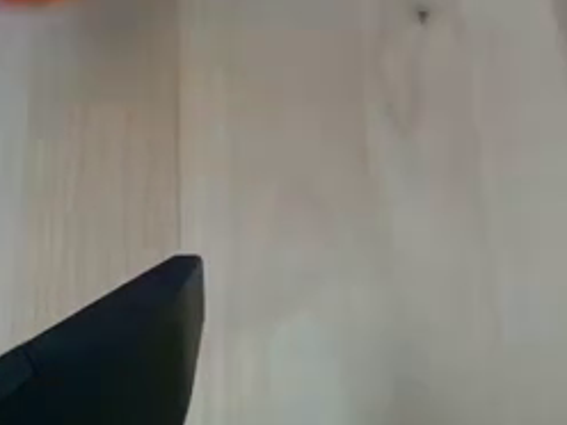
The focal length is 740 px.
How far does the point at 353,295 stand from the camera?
0.157 meters

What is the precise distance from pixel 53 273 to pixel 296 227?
0.207 ft

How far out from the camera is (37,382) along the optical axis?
69 millimetres

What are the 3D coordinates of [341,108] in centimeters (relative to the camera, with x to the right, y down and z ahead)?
(1.4, -2.4, 17.1)

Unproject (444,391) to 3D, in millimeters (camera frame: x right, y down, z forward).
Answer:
(31, 34, 144)

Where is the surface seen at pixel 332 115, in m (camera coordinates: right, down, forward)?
(0.012, -0.023, 0.172)

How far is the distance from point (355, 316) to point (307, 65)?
0.063 m

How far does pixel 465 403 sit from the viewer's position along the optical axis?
0.142 meters

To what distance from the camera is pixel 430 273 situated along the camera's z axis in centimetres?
15.2

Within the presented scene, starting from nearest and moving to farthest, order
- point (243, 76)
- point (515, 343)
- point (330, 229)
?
point (515, 343), point (330, 229), point (243, 76)

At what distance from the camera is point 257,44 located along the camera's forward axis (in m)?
0.186

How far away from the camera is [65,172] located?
194 millimetres

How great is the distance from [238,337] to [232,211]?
0.029m

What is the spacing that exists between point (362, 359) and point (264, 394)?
0.022 meters

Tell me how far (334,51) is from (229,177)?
1.55 inches

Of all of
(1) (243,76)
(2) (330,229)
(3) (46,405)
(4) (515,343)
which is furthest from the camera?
(1) (243,76)

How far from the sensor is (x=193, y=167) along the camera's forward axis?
0.593 feet

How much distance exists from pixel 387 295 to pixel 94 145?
0.288 ft

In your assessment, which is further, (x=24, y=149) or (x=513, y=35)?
(x=24, y=149)

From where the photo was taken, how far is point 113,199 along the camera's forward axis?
0.186 m

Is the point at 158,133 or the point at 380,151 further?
the point at 158,133

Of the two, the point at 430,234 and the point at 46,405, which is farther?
the point at 430,234

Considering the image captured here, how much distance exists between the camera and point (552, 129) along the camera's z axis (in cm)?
15.2
